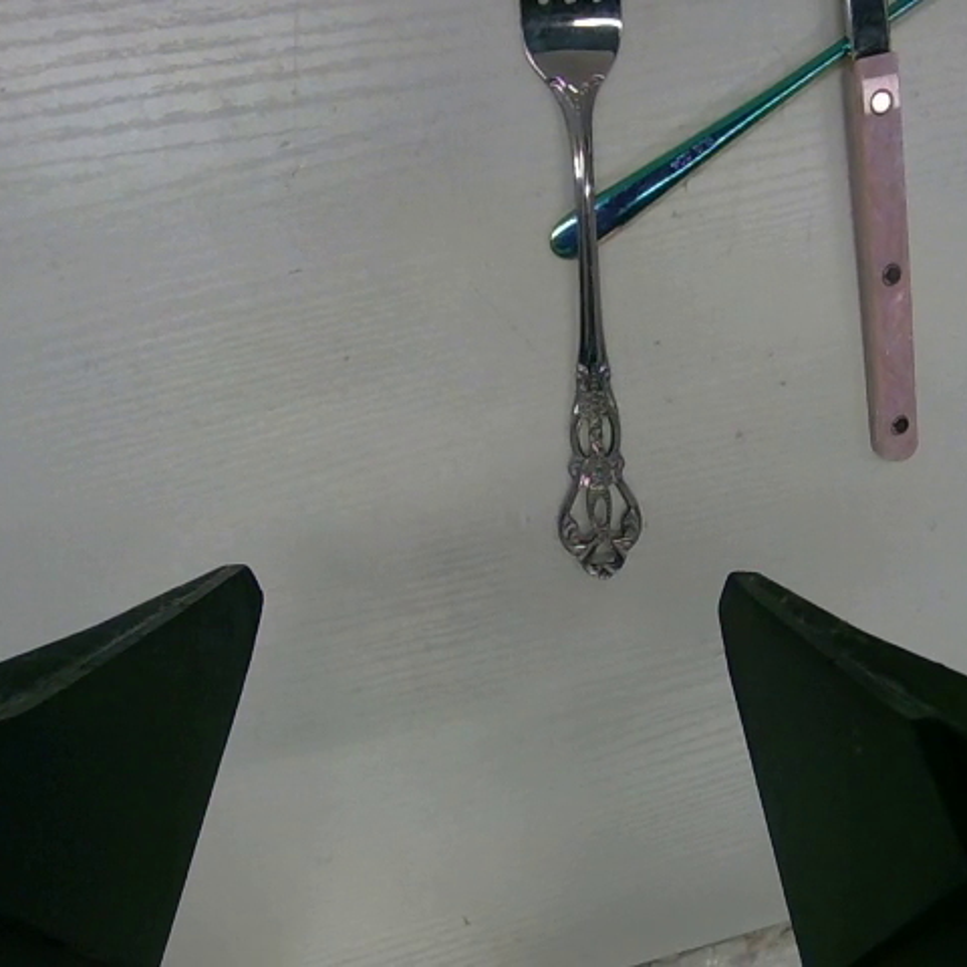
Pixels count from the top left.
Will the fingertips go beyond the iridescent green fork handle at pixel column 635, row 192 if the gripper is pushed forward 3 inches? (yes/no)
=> No.
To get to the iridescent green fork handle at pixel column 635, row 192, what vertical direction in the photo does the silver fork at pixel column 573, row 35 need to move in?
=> Down.
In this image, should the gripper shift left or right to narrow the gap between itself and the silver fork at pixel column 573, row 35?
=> Right.
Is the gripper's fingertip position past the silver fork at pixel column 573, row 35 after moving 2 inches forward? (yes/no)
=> No.
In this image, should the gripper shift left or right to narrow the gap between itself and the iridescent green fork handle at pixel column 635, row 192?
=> Right.
